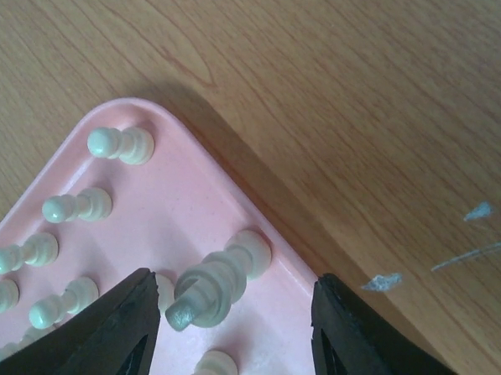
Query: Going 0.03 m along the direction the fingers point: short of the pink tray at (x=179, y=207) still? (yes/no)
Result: Yes
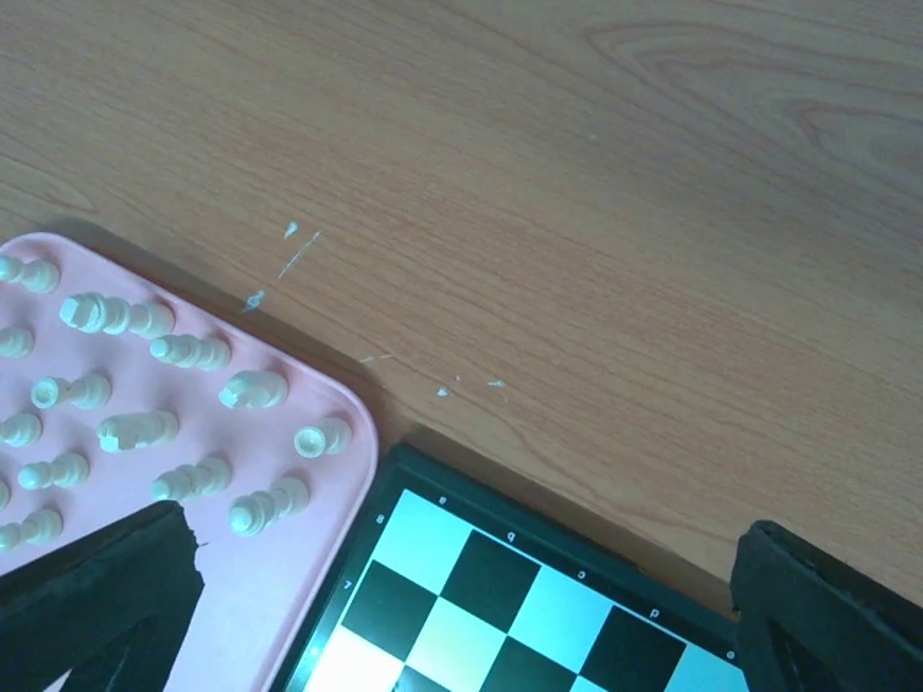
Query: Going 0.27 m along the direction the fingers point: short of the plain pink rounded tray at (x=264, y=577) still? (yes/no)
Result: No
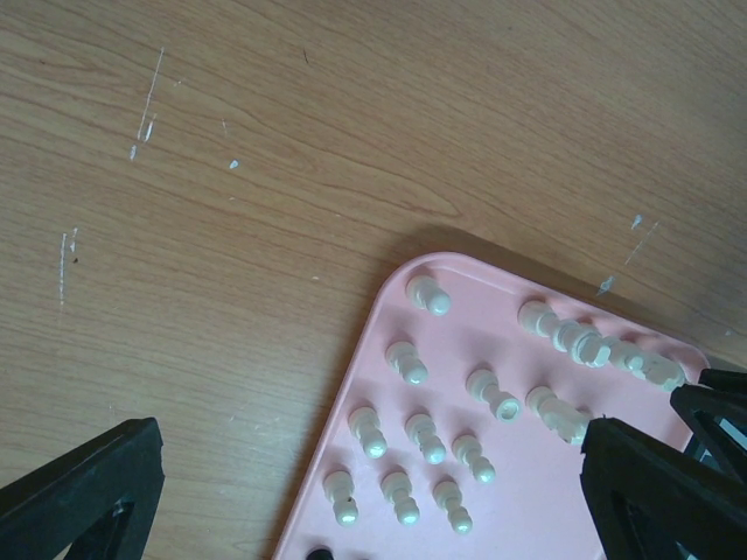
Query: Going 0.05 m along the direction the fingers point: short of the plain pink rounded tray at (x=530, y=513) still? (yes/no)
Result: Yes
